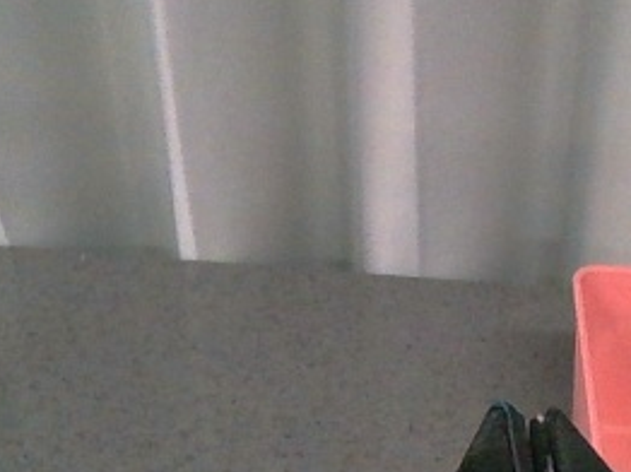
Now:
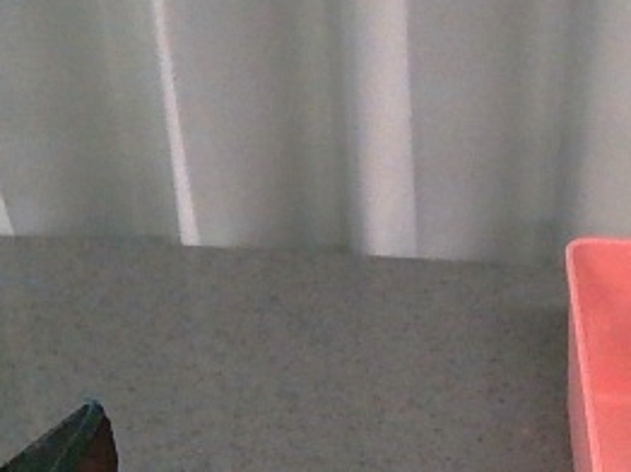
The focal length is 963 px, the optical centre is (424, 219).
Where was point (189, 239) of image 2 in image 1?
[187, 253]
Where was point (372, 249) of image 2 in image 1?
[374, 267]
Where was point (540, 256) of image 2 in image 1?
[545, 277]
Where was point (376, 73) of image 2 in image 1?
[381, 88]
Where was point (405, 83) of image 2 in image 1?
[411, 99]
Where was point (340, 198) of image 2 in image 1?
[342, 214]
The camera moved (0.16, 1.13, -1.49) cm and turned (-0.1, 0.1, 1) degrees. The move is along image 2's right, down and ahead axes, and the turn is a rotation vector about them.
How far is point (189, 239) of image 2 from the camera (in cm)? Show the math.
In image 1: (187, 253)
Lens distortion: small
With the camera's turn undone = (187, 253) rotated by (0.1, -0.1, -1) degrees = (186, 255)
Disparity in y = 255 − 239 = 16 px
Pixels from centre = 255 − 219 = 36 px
Depth = (focal length × move down − pixels from centre × move ahead) / disparity = (963 × 1.13 − 36 × (-1.49)) / 16 = (1088.19 − (-53.64)) / 16 = 1141.83 / 16 = 71.4 cm
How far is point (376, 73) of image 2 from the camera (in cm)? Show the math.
In image 1: (381, 88)
Lens distortion: small
With the camera's turn undone = (381, 88) rotated by (0.1, -0.1, -1) degrees = (377, 87)
Disparity in y = 87 − 73 = 14 px
Pixels from centre = 87 − 219 = -132 px
Depth = (focal length × move down − pixels from centre × move ahead) / disparity = (963 × 1.13 − (-132) × (-1.49)) / 14 = (1088.19 − 196.68) / 14 = 891.51 / 14 = 63.7 cm
